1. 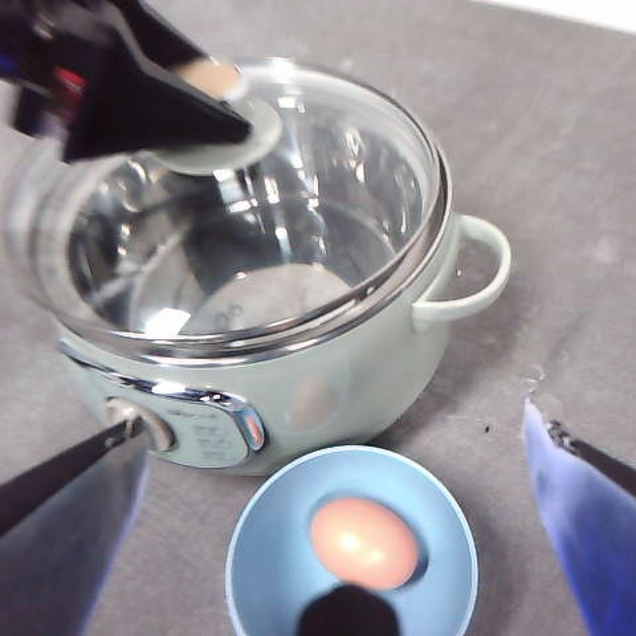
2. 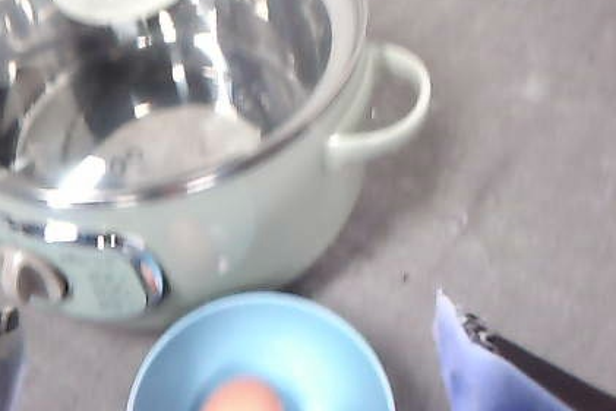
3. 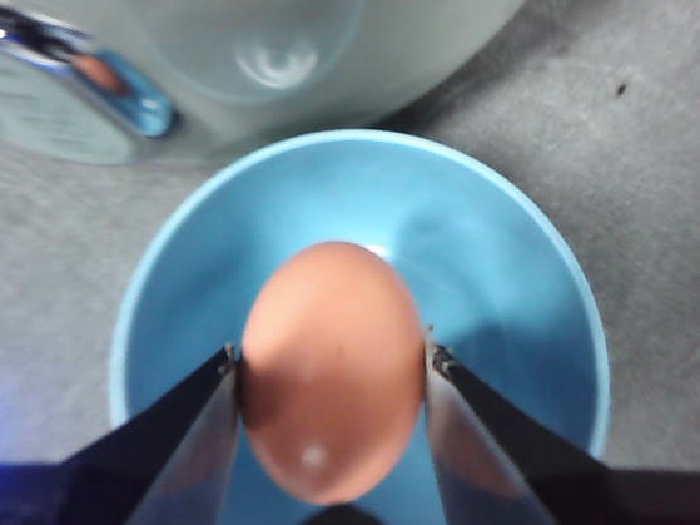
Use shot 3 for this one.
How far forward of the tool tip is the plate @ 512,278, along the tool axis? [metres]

about 0.039 m

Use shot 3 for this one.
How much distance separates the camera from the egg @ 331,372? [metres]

about 0.111 m

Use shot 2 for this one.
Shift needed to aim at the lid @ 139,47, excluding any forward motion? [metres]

0.065 m left, 0.005 m up

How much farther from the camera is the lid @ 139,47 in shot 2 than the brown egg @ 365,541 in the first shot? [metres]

0.137 m

